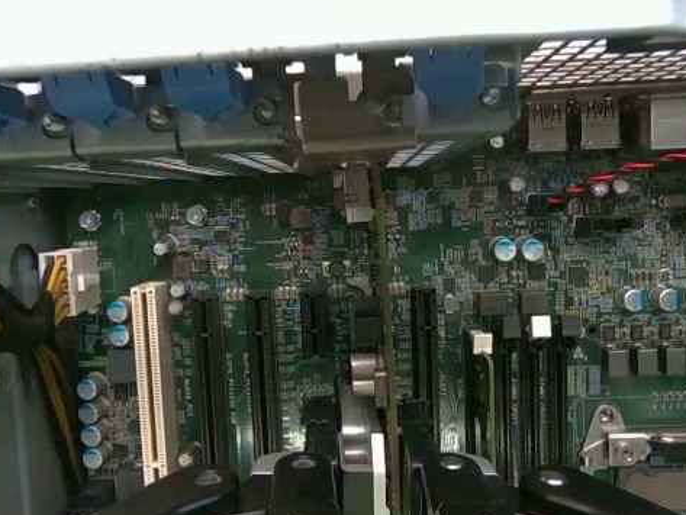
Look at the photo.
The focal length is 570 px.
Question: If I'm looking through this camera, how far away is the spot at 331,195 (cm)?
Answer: 21.4 cm

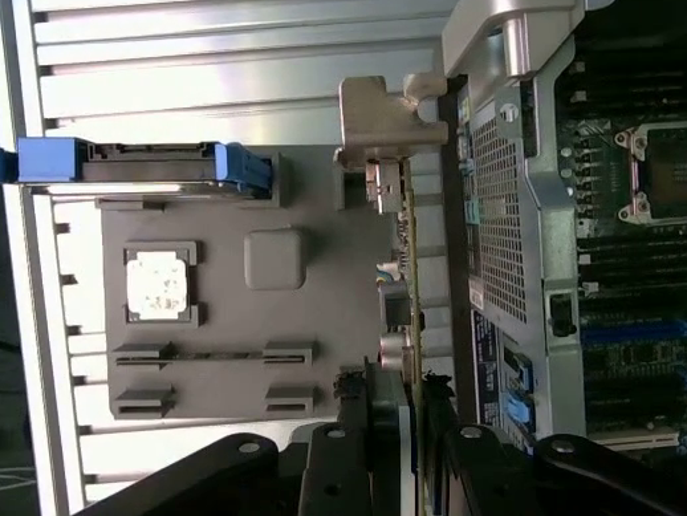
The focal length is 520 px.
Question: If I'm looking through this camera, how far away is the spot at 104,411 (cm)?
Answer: 42.2 cm

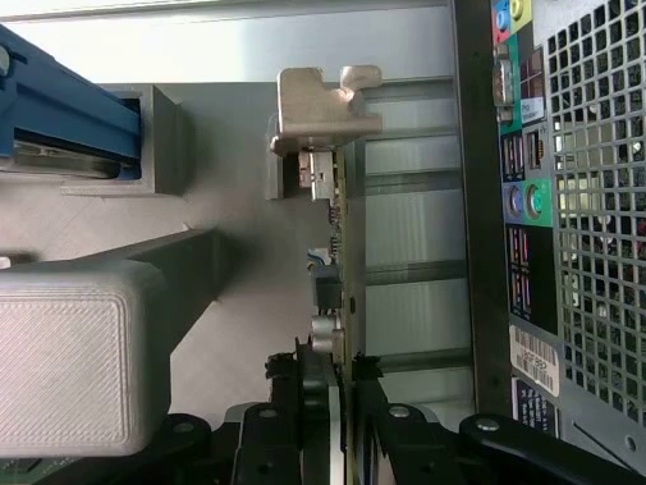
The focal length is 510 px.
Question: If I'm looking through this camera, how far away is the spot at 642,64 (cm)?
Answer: 12.0 cm

